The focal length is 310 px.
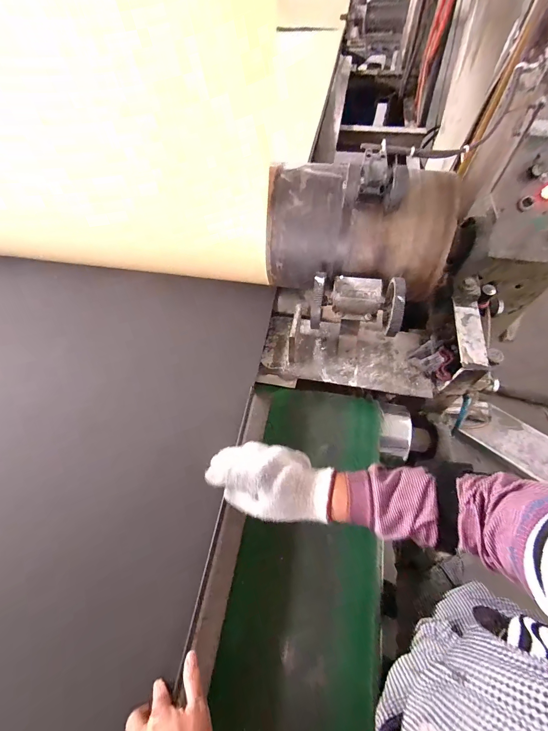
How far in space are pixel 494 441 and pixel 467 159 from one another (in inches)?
39.70

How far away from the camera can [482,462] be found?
47.32 inches

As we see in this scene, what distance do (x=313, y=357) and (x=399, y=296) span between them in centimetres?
22.6

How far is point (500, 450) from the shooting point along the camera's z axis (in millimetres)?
1159

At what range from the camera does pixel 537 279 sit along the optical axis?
28.81 inches

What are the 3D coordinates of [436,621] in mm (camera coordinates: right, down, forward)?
(228, 361, 431)

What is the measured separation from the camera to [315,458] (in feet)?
1.82

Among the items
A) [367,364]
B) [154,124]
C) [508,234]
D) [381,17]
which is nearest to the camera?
[367,364]

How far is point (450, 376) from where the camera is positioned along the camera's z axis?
1.864 ft

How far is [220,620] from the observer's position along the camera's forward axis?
437mm

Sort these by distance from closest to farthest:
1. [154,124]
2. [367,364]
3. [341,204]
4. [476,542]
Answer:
[476,542], [341,204], [367,364], [154,124]

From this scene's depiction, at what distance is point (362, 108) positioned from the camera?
151.8cm

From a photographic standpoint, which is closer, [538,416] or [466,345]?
[466,345]

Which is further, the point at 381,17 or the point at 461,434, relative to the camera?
the point at 381,17

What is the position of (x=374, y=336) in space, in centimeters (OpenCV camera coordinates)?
(22.4, -6.5, 68.1)

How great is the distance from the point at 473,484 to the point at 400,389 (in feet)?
1.00

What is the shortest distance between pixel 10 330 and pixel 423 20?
2132 mm

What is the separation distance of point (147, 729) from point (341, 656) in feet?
0.81

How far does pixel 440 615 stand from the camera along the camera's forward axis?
0.44m

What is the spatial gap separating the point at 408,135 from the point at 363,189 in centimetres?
99.6

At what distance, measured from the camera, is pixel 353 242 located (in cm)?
54.7

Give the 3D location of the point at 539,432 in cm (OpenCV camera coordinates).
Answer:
(104.8, 26.3, 120.6)

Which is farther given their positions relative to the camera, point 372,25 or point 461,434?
point 372,25
